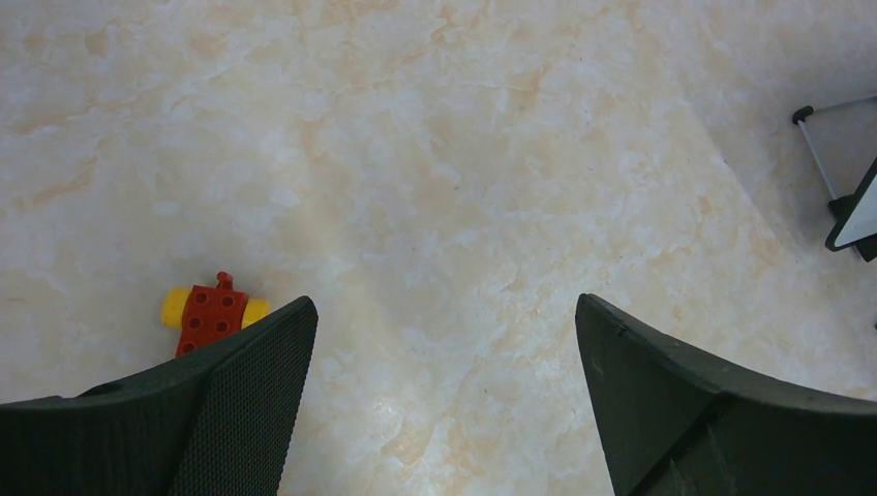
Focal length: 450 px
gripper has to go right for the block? No
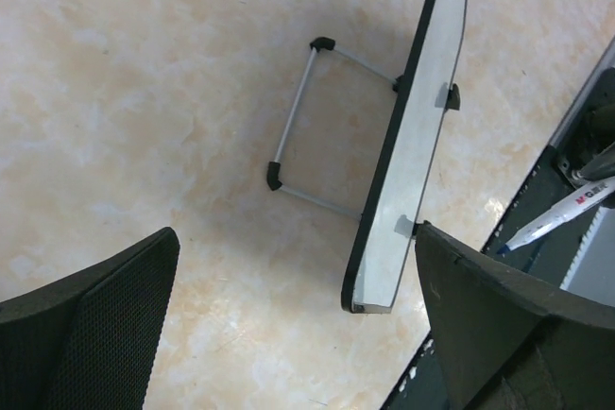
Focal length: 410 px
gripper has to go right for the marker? Yes
